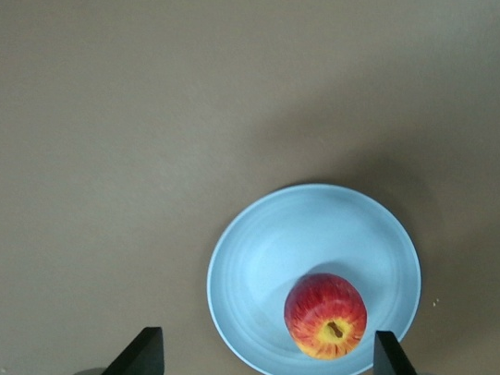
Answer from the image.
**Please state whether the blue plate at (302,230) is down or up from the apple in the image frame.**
up

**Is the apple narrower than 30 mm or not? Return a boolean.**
false

